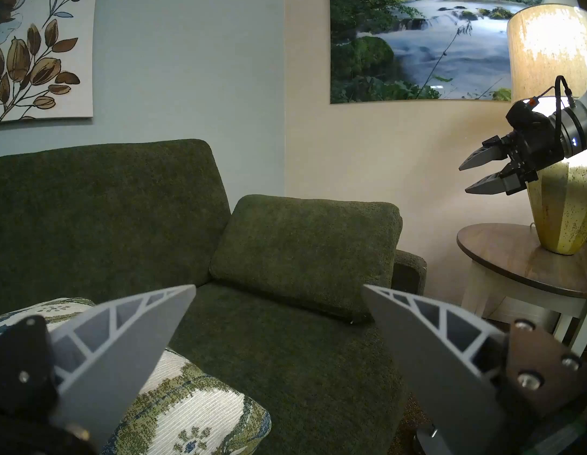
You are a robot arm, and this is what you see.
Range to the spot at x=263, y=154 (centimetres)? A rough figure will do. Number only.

162

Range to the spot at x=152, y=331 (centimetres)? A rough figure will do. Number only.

8

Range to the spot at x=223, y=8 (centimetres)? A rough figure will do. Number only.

113

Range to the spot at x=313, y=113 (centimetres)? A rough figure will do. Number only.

161

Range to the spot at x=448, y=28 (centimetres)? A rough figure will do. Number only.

109

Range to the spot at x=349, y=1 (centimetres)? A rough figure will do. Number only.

129

